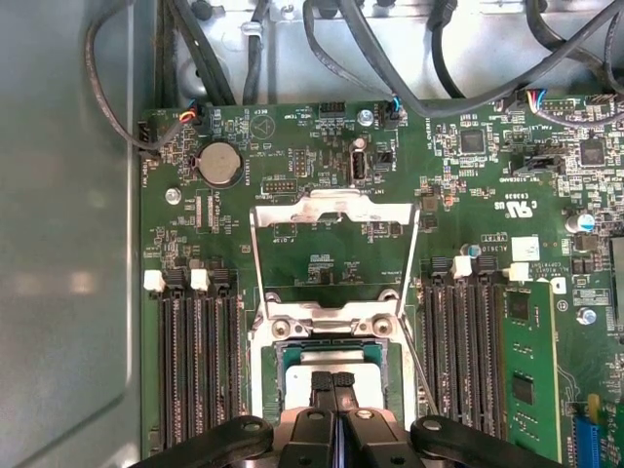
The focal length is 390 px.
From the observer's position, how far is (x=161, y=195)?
18.8cm

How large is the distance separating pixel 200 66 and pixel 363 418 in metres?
0.18

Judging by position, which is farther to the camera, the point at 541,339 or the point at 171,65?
the point at 171,65

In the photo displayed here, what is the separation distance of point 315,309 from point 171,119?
0.12 m

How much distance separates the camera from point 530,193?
0.608 ft

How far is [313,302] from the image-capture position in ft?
0.60

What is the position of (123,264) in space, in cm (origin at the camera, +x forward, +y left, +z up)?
(17.4, 8.4, -1.2)

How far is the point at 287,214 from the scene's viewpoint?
0.14 metres

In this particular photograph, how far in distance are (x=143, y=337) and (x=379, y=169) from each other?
0.14 meters

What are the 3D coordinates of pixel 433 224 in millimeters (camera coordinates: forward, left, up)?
(184, -59, 6)

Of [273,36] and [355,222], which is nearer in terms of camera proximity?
[355,222]

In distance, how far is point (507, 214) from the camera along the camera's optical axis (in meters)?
0.18

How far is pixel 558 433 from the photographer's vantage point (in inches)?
5.71

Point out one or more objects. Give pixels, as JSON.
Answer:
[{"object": "square window", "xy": [336, 207]}]

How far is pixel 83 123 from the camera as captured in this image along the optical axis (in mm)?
147

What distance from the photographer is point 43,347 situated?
4.79 inches

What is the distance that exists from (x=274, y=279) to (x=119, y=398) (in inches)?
3.32

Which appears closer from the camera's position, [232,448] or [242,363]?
[232,448]
